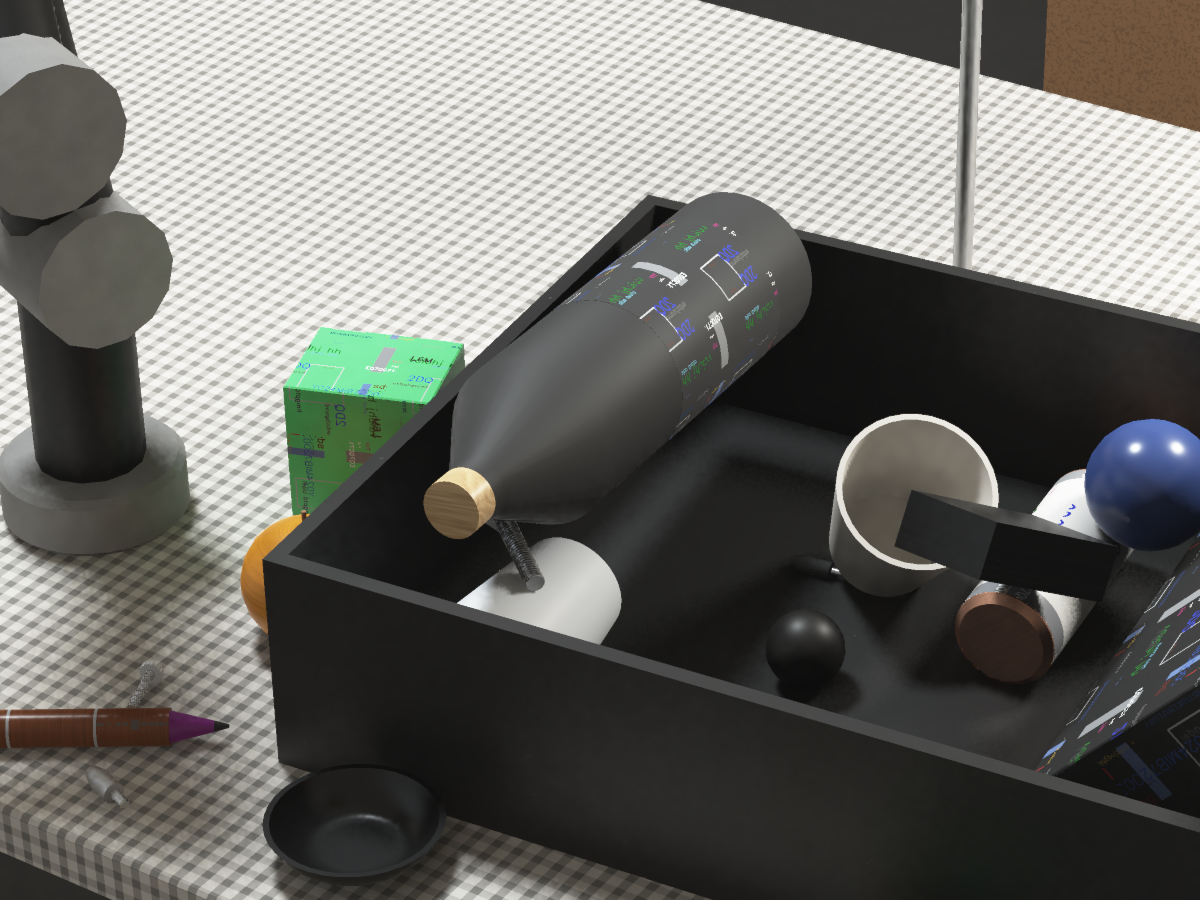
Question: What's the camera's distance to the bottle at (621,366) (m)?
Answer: The camera is 1.83 m from the bottle at (621,366).

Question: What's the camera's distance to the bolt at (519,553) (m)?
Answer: The camera is 1.83 m from the bolt at (519,553).

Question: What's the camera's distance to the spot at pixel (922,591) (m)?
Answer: The camera is 1.94 m from the spot at pixel (922,591).

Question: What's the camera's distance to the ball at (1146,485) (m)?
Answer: The camera is 1.86 m from the ball at (1146,485).

